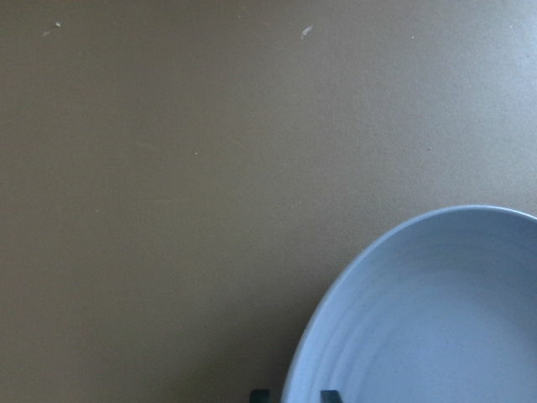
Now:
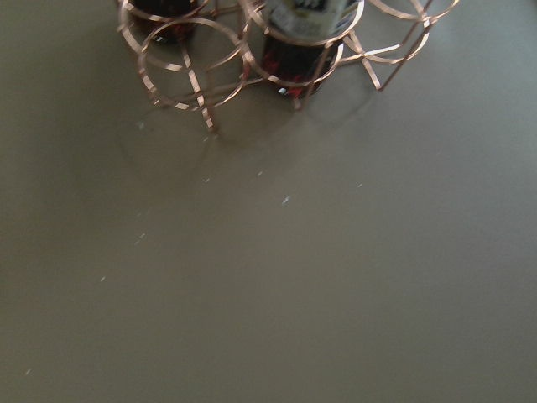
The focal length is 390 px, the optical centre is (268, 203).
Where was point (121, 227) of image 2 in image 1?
out of view
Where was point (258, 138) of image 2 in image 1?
out of view
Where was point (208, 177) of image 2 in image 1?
out of view
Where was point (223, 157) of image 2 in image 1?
out of view
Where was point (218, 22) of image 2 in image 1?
out of view
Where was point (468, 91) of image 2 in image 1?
out of view
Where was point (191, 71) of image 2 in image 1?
out of view
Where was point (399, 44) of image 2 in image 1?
out of view
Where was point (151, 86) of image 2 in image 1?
out of view
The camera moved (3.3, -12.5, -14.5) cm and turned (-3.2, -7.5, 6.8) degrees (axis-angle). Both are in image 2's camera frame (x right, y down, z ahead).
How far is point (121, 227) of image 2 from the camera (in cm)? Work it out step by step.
In image 1: out of view, so can't triangulate
Depth: about 34.5 cm
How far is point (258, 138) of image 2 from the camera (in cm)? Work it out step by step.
In image 1: out of view, so can't triangulate
Depth: about 38.0 cm
